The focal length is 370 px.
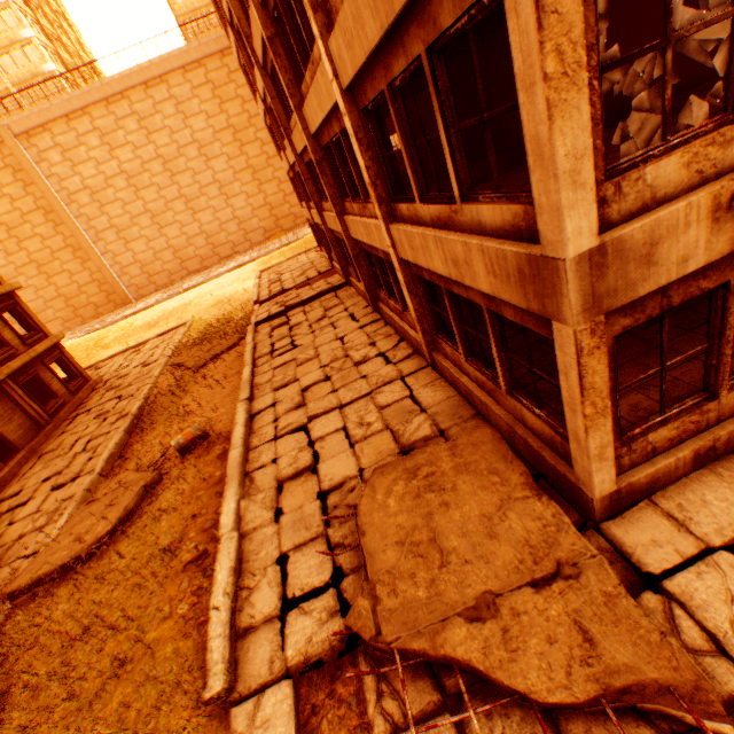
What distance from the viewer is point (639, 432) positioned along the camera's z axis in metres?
4.43

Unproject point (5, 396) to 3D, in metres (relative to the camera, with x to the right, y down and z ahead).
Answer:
(-15.84, 1.28, 16.06)

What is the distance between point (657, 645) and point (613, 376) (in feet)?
7.84

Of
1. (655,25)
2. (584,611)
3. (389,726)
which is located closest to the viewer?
(584,611)

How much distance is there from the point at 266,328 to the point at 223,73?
3537 cm

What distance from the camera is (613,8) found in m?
9.29

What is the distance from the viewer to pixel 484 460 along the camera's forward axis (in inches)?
212

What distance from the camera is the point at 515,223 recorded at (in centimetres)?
365

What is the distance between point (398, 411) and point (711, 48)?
13.6 metres

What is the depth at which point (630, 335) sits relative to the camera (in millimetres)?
6660

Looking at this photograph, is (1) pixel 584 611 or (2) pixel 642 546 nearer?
(1) pixel 584 611

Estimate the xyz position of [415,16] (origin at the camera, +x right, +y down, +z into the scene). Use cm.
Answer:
(49, -351, 367)

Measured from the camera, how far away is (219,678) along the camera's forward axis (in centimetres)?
452

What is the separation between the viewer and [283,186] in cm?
4194

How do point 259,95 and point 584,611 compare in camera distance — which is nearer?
point 584,611

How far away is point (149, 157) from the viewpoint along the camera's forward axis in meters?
37.9

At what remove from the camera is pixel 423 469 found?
224 inches

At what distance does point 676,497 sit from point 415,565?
10.7 feet

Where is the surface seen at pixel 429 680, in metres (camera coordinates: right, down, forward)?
(0.67, 3.36, 3.93)

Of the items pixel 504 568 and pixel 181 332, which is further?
pixel 181 332

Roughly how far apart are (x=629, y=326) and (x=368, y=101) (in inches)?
200

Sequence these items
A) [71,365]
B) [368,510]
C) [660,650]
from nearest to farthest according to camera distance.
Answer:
1. [660,650]
2. [368,510]
3. [71,365]

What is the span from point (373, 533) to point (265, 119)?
989 inches
